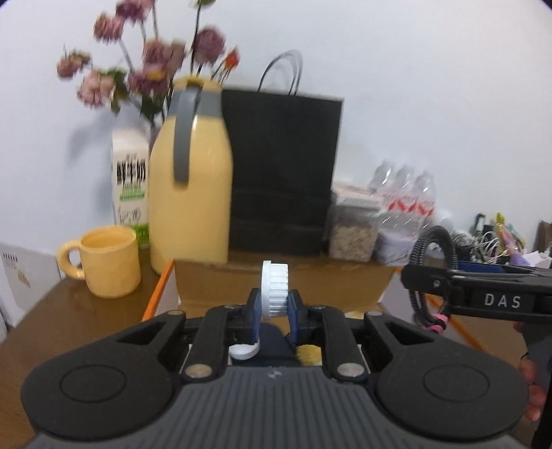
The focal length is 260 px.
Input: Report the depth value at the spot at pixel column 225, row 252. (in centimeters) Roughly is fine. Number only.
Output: 44
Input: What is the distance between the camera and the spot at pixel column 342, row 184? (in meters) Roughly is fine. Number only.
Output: 0.57
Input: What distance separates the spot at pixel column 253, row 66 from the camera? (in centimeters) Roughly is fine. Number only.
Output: 52
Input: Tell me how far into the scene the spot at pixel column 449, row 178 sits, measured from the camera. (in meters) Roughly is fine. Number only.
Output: 0.63
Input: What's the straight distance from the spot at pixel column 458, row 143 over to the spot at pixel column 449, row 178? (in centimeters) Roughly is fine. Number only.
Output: 11
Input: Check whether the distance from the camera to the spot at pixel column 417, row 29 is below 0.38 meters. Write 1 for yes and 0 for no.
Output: 0
